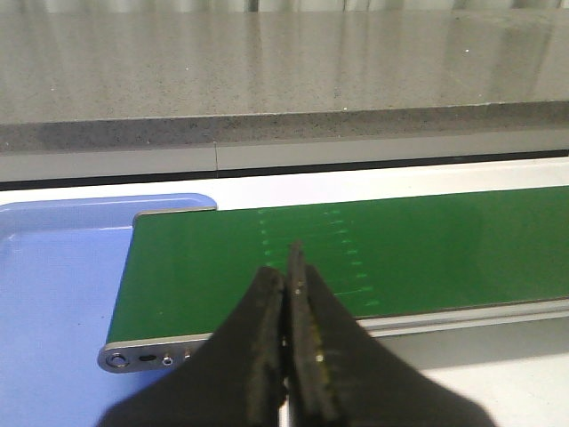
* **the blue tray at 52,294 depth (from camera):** 43 cm
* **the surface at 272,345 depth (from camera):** 8 cm
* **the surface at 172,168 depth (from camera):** 60 cm
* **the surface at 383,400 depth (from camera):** 6 cm
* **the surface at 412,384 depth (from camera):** 7 cm
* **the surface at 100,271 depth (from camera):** 45 cm
